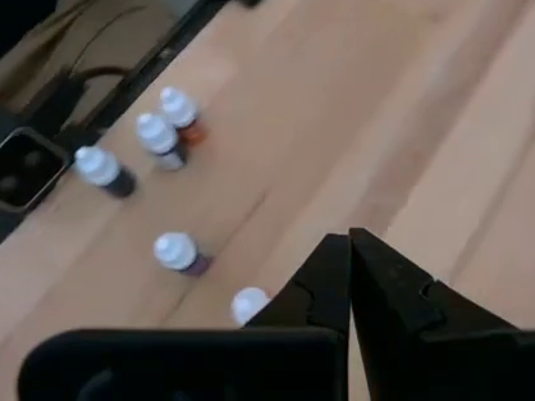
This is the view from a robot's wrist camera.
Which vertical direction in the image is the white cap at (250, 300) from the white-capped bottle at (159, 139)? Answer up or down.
Down.
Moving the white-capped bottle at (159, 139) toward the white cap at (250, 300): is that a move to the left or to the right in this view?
Right.
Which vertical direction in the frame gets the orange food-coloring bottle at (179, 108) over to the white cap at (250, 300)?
Down.
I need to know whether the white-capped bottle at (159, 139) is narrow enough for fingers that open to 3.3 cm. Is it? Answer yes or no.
Yes.
